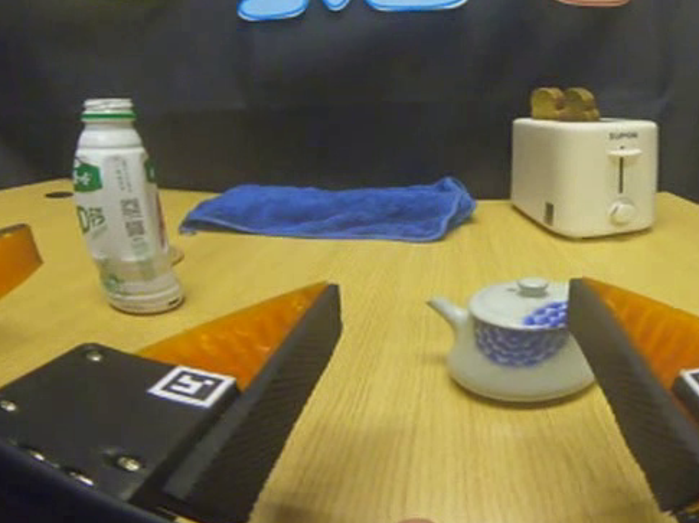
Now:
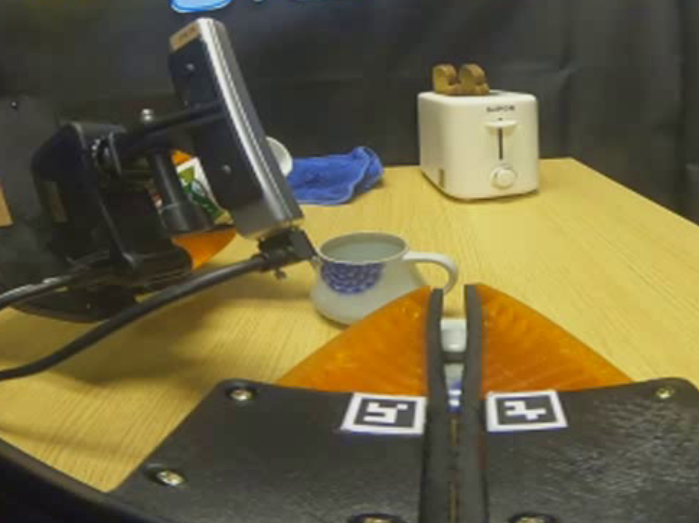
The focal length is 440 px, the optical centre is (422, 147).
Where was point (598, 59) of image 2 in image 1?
[696, 86]
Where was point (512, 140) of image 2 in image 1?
[633, 171]
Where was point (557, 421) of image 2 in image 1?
on the gripper
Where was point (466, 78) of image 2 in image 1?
[574, 102]
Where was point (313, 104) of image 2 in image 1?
[397, 128]
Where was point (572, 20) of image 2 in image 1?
[669, 44]
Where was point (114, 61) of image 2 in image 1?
[169, 70]
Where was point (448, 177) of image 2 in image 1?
[558, 213]
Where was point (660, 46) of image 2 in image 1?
out of view
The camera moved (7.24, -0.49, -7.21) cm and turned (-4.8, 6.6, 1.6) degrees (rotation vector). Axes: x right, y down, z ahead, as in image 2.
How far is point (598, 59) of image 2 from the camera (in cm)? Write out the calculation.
Match in image 1: (696, 86)
Lens distortion: too large to triangulate
Estimated depth ≈ 75.7 cm
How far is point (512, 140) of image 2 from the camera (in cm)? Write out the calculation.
Match in image 1: (633, 171)
Lens distortion: too large to triangulate
Estimated depth ≈ 56.8 cm
